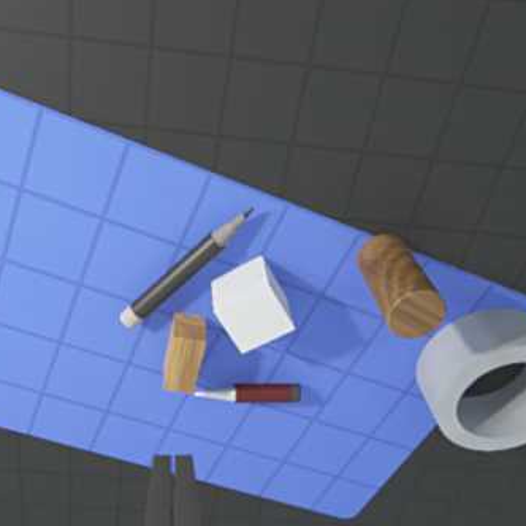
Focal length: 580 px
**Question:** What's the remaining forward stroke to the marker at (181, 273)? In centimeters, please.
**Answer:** About 25.6 cm.

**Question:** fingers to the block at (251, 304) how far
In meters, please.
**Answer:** About 0.251 m.

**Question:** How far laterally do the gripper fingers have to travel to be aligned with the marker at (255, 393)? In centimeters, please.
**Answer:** Right by 6.8 cm.

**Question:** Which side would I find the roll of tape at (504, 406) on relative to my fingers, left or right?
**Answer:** Right.

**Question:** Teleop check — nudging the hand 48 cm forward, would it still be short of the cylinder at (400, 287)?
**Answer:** No.

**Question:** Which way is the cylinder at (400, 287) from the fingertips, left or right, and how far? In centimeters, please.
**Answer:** Right by 14.0 cm.

